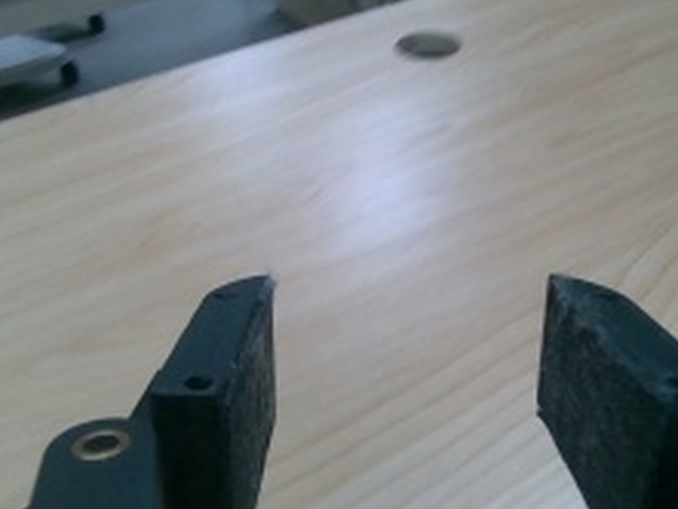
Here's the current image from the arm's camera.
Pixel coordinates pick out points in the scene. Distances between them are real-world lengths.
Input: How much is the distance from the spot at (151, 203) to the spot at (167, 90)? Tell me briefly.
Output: Best guess: 13.7 cm.
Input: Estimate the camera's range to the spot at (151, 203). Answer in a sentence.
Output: The camera is 37.1 cm from the spot at (151, 203).
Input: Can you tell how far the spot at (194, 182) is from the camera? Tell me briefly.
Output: Close to 38.5 cm.
